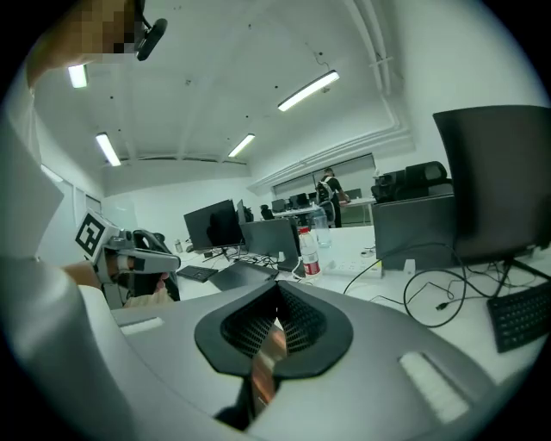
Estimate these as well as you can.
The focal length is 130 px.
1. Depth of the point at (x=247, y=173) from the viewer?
The camera is 532.1cm from the point at (x=247, y=173).
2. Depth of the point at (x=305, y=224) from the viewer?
The camera is 462.1cm from the point at (x=305, y=224).
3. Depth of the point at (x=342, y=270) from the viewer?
The camera is 45.1cm from the point at (x=342, y=270).
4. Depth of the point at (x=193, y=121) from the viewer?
The camera is 216.3cm from the point at (x=193, y=121).
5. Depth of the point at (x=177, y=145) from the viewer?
The camera is 298.4cm from the point at (x=177, y=145).
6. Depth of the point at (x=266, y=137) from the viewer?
The camera is 381.1cm from the point at (x=266, y=137).
